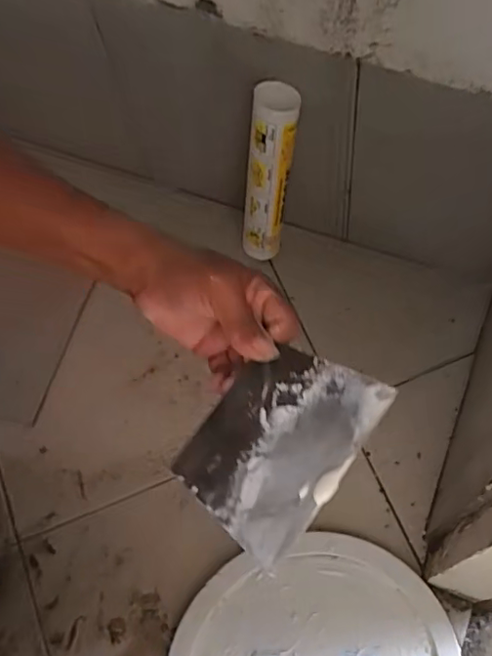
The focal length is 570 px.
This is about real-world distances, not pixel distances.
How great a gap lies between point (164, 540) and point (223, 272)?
1.224 feet

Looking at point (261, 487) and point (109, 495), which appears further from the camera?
point (109, 495)

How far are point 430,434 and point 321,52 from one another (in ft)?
1.413

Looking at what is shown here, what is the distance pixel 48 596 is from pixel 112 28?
650 millimetres

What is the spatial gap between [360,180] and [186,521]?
473 millimetres

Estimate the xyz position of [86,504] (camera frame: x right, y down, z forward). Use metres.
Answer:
(-0.186, 0.213, 0.689)

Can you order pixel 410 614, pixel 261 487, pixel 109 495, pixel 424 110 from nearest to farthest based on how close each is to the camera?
pixel 261 487 → pixel 410 614 → pixel 424 110 → pixel 109 495

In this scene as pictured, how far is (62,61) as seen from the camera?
2.776ft

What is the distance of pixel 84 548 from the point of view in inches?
26.11

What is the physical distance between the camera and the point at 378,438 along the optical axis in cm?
68.3

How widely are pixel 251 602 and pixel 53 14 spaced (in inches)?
28.01

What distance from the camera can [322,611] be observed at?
0.574m

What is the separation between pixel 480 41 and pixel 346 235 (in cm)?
33.0

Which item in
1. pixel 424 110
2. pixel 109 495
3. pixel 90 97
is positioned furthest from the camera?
pixel 90 97

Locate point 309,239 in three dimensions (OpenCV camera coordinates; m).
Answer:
(0.097, -0.121, 0.859)

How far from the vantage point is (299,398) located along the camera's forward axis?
397mm

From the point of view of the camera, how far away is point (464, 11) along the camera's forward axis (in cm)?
53.9

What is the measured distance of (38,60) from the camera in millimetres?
857

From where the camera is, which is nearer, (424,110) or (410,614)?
(410,614)

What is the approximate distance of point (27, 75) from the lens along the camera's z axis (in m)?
0.893

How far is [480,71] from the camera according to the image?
0.562 m

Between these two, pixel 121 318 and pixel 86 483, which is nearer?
pixel 86 483

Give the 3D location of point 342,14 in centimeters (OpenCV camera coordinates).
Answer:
(9.6, -28.7, 58.8)
